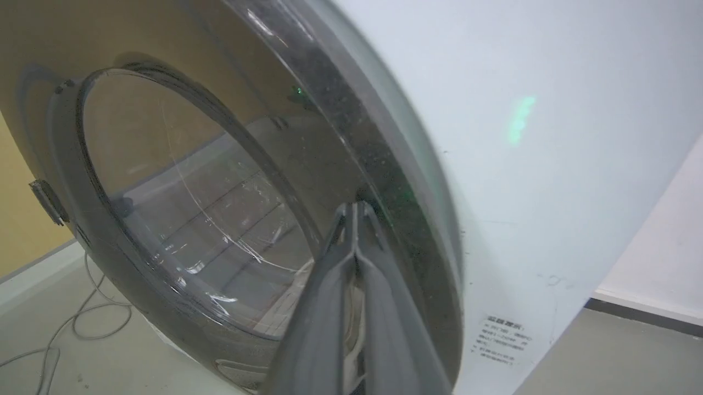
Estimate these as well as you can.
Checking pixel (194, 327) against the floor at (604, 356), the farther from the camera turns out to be the floor at (604, 356).
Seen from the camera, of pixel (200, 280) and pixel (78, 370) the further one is pixel (78, 370).
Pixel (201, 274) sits 0.366 m from the camera.
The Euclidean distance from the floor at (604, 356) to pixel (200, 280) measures 0.885 m.
